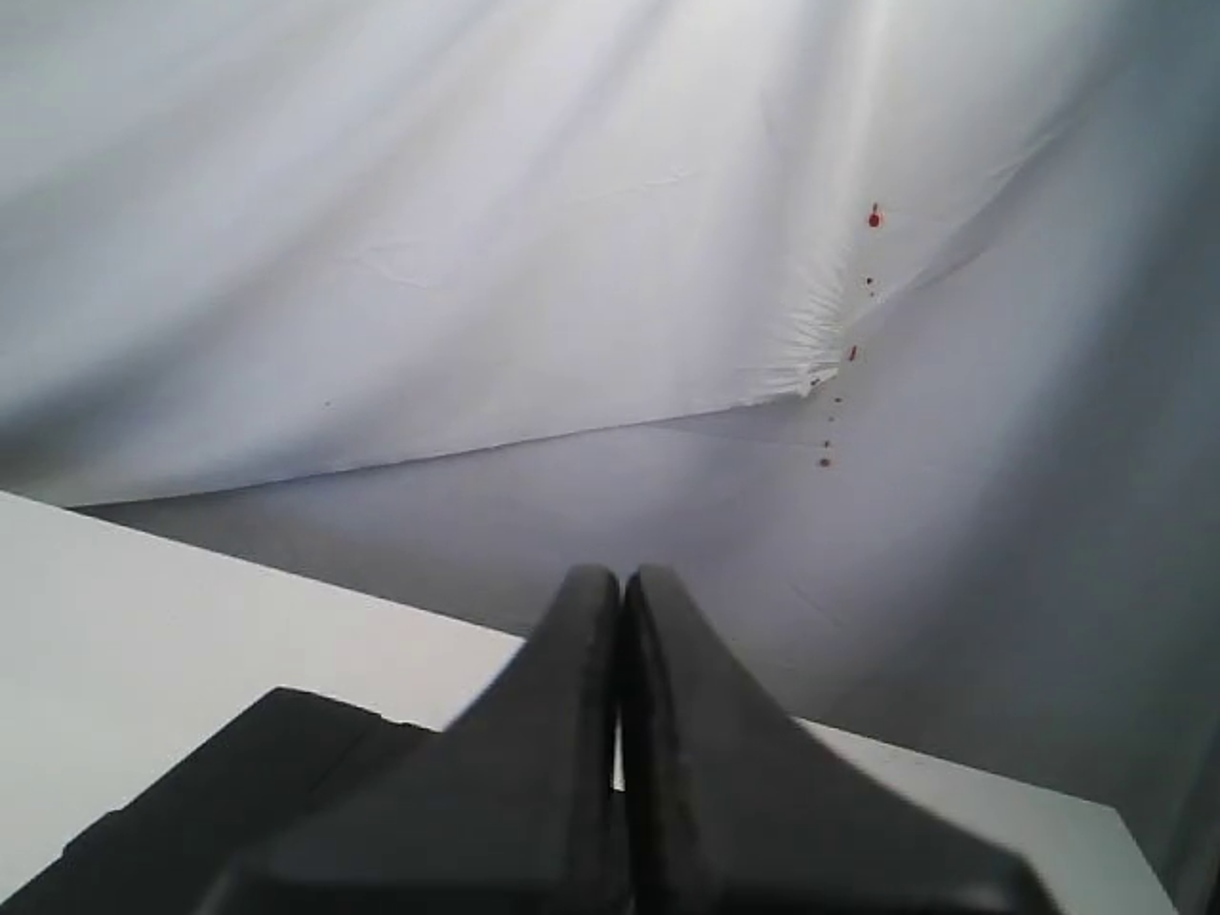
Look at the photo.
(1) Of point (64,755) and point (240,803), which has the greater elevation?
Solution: point (240,803)
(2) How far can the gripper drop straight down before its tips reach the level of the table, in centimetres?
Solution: 27.8 cm
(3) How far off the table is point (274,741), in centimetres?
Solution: 5.8 cm
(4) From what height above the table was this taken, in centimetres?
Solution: 33.5 cm
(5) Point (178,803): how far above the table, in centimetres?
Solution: 5.8 cm
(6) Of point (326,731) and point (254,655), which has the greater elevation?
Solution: point (326,731)
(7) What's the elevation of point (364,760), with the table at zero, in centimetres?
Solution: 5.9 cm
